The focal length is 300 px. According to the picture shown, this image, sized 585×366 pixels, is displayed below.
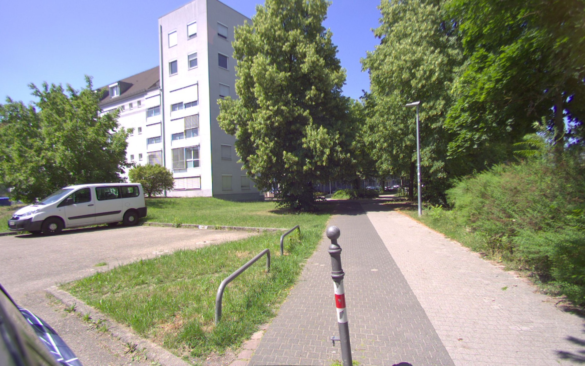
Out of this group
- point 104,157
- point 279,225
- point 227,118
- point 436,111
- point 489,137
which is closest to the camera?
point 489,137

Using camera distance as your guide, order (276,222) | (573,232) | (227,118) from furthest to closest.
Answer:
(227,118), (276,222), (573,232)

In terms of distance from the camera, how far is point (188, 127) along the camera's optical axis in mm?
32193

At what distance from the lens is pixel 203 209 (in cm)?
2145

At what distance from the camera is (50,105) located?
20069 millimetres

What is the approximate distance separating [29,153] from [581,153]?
22882 millimetres

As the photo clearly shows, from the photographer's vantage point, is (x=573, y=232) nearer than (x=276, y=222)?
Yes

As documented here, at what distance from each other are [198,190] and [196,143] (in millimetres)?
4644

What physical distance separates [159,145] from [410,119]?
92.1 feet

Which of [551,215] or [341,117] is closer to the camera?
[551,215]

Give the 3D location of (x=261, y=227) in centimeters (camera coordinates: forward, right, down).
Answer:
(993, -85, 143)

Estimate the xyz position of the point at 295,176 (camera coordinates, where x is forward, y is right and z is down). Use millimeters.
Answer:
(15185, 368, -272)

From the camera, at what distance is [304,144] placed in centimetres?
1432

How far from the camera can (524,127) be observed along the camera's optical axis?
11039 mm

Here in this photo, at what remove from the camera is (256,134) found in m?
15.4

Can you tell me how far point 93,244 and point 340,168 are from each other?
35.6ft

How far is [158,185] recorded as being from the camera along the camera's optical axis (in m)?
27.9

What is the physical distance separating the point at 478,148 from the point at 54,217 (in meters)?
15.3

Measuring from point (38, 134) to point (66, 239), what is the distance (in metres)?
13.1

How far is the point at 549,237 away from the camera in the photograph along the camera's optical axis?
386cm

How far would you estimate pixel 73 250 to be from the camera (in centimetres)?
769

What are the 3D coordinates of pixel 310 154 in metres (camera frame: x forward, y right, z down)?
(14.89, 1.12, -1.30)

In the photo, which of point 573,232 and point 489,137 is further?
point 489,137
